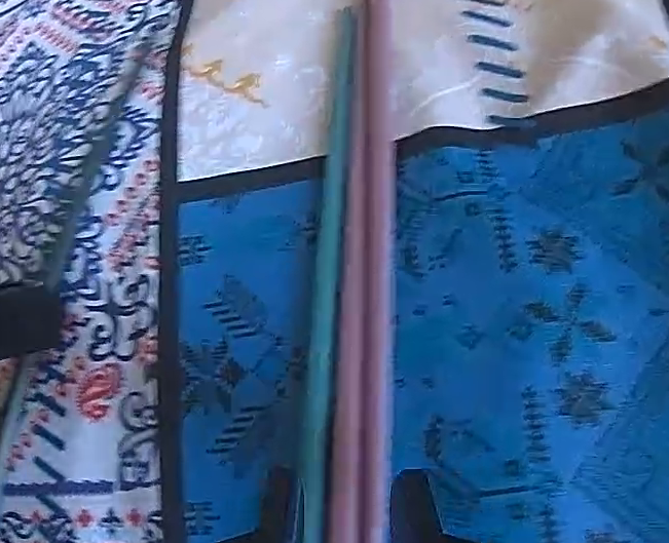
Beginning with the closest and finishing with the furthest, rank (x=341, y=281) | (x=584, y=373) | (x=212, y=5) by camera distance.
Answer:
(x=584, y=373) → (x=341, y=281) → (x=212, y=5)

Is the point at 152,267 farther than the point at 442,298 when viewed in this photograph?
Yes

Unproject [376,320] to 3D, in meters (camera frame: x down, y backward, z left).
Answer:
(0.012, -0.157, -0.010)

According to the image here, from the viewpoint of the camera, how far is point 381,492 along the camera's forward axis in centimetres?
14.3

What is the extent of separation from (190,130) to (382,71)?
0.205ft

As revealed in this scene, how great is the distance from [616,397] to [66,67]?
22.6 cm

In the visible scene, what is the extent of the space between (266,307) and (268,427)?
0.032m

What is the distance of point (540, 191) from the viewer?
162mm

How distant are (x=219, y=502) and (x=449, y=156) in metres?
0.111

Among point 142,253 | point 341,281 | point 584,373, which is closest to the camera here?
point 584,373

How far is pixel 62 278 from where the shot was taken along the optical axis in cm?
19.0

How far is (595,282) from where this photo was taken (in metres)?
0.148

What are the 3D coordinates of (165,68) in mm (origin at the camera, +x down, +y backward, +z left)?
(-72, -208, 58)

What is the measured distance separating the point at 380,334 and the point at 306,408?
0.026 m

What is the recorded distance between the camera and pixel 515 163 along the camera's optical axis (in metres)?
0.166

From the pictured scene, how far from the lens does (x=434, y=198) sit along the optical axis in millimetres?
167

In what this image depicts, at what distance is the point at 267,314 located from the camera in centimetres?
16.9

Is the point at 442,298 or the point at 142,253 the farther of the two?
the point at 142,253

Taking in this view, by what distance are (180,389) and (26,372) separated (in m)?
0.058

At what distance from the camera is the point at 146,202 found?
190mm

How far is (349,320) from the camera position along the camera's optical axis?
15.8cm

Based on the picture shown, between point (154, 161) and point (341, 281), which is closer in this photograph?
point (341, 281)

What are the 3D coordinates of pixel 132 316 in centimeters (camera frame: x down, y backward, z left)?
(1.3, -17.9, 5.9)
